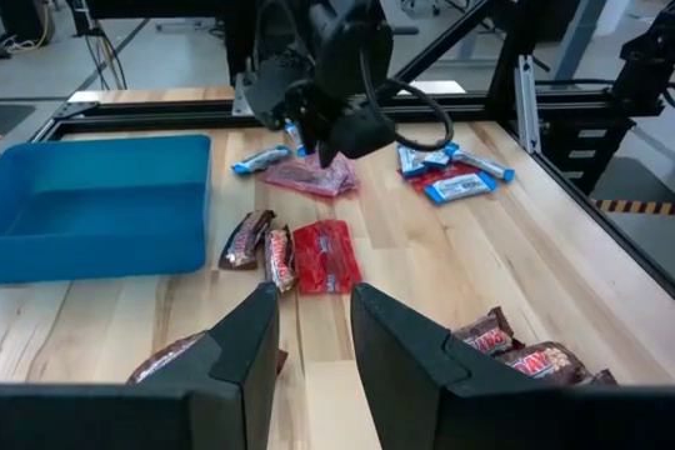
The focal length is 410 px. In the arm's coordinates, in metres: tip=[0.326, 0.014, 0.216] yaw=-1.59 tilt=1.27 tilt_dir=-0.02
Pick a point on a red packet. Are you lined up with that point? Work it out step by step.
Red packet: pixel (329, 274)
Going straight down, the gripper lands: below the image
Gap right in the image ~ 0.037 m
Gap up in the image ~ 0.221 m
Image right, in the arm's axes = (cos(yaw), sin(yaw)) = (cos(-1.59), sin(-1.59)) = (-0.019, -1.000)
Image up, in the arm's axes = (-sin(yaw), cos(yaw)) = (1.000, -0.019)
Move = gap right * image right + gap up * image up = 0.037 * (-0.019, -1.000) + 0.221 * (1.000, -0.019) = (0.220, -0.041) m
New position = tip + move = (0.326, 0.014) + (0.220, -0.041) = (0.546, -0.027) m
Length of the move = sqrt(0.220**2 + (-0.041)**2) = 0.224 m
Lined up (within 0.02 m)? 0.224 >= 0.02, so no
